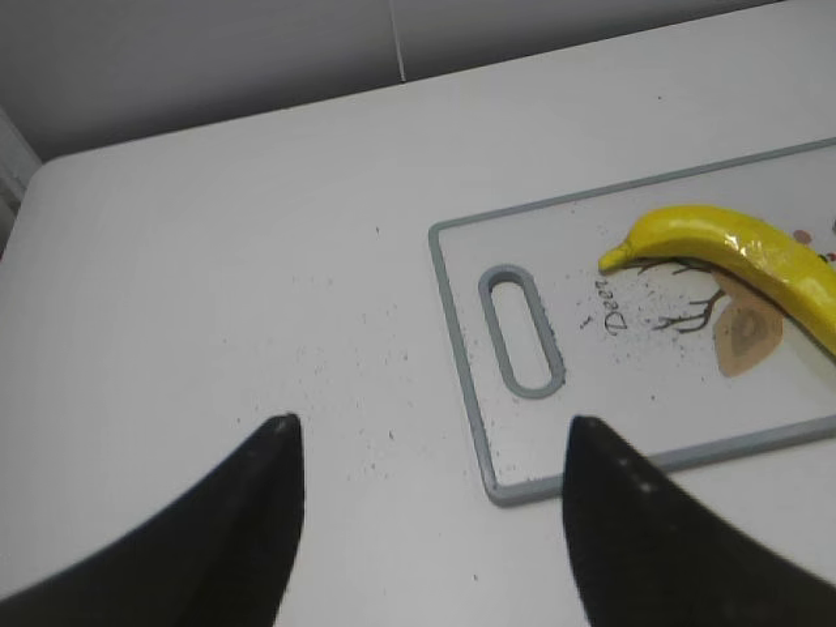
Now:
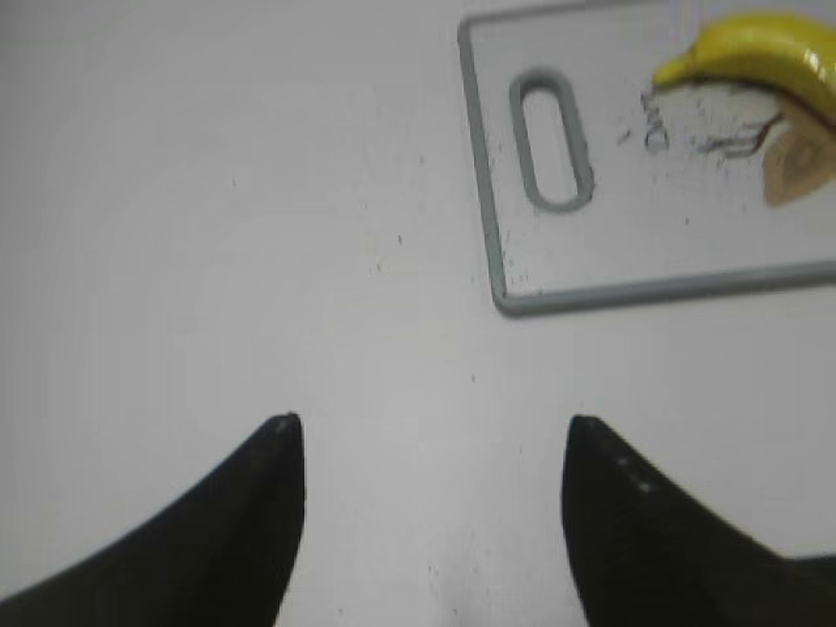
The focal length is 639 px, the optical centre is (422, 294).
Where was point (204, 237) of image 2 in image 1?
[209, 454]
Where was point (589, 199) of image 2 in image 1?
[563, 383]
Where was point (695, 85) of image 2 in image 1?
[641, 270]
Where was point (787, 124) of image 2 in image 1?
[728, 299]
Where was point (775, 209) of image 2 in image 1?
[731, 379]
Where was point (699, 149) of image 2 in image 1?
[654, 328]
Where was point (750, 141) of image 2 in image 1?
[698, 317]
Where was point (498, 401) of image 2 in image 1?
[503, 600]
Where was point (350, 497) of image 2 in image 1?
out of view
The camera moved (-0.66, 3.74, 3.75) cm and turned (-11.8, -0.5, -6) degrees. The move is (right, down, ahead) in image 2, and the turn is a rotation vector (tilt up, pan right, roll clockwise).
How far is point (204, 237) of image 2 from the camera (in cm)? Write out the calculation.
In image 1: (209, 454)
Lens distortion: small
Without the rotation = (209, 454) rotated by (11.8, 0.5, 6) degrees = (212, 297)
Parallax in y = 297 - 237 = 60 px
Pixels from centre = 297 - 294 = 3 px
Depth = (focal length * move down - pixels from centre * move ahead) / parallax = (639 * 3.74 - 3 * 3.75) / 60 = (2389.86 - 11.25) / 60 = 2378.61 / 60 = 39.6 cm
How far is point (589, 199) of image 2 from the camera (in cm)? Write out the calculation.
In image 1: (563, 383)
Lens distortion: small
Without the rotation = (563, 383) rotated by (11.8, 0.5, 6) degrees = (564, 265)
Parallax in y = 265 - 199 = 66 px
Pixels from centre = 265 - 294 = -29 px
Depth = (focal length * move down - pixels from centre * move ahead) / parallax = (639 * 3.74 - (-29) * 3.75) / 66 = (2389.86 - (-108.75)) / 66 = 2498.61 / 66 = 37.9 cm
